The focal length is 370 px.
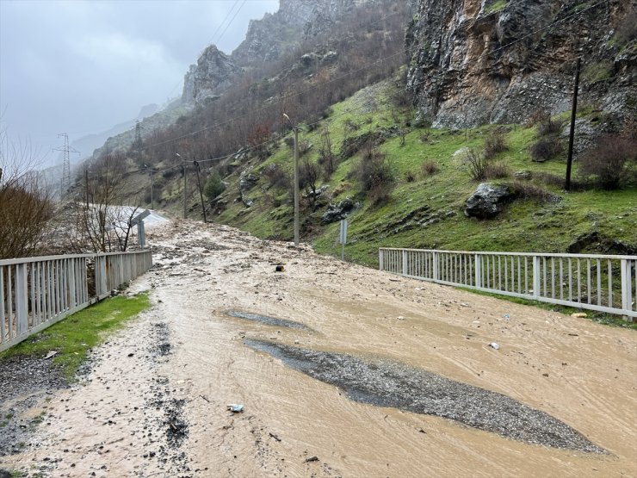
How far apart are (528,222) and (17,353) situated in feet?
49.4

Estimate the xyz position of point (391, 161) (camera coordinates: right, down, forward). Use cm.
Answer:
(538, -573, 2767)

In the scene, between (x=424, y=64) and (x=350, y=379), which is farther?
(x=424, y=64)

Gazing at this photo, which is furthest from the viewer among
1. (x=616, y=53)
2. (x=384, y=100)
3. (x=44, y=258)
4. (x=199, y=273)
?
(x=384, y=100)

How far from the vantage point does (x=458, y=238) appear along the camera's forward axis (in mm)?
15047

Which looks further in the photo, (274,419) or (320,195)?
(320,195)

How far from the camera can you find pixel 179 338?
5805 millimetres

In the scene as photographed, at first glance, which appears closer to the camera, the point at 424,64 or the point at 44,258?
the point at 44,258

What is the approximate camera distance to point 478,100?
99.9ft

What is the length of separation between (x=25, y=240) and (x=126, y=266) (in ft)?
11.4

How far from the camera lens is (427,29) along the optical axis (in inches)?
1513

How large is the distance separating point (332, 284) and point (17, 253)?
25.0 ft

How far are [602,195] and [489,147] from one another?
814 centimetres

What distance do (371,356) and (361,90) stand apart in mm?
53812

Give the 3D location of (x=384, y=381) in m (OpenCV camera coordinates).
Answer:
(0.77, 1.66, 4.35)

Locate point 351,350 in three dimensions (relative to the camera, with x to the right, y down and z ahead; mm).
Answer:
(482, 1615, 5441)

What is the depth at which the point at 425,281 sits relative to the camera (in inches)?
511

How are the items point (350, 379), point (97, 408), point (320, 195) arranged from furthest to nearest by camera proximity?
point (320, 195)
point (350, 379)
point (97, 408)

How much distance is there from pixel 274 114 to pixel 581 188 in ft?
183

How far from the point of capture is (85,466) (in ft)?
8.68

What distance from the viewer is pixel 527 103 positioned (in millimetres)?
26641

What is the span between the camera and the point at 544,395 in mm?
4156

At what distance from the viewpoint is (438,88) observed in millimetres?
34656
